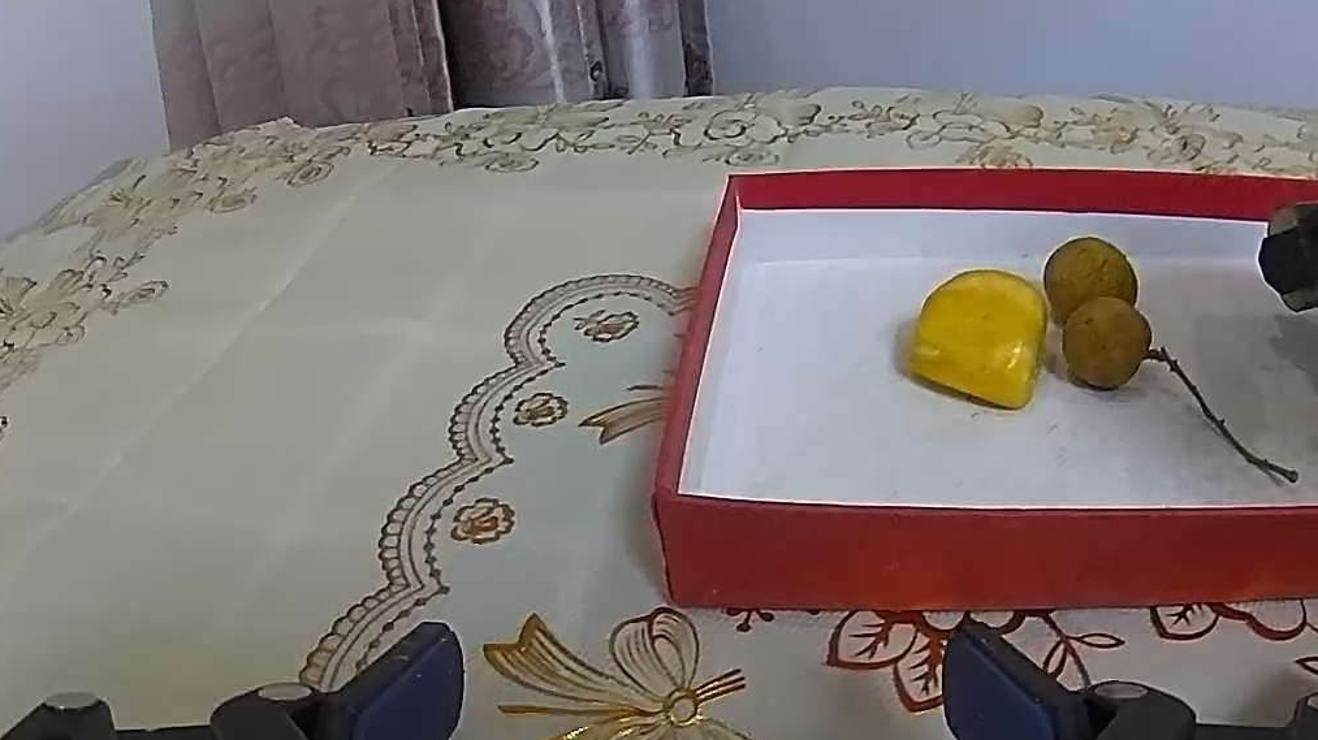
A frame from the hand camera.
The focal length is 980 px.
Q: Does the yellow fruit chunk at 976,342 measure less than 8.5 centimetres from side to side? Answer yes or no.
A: yes
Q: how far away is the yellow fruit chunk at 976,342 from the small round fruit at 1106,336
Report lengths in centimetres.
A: 4.2 centimetres
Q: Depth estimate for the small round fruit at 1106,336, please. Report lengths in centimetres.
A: 27.1 centimetres
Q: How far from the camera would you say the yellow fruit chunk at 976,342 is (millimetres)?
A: 270 millimetres
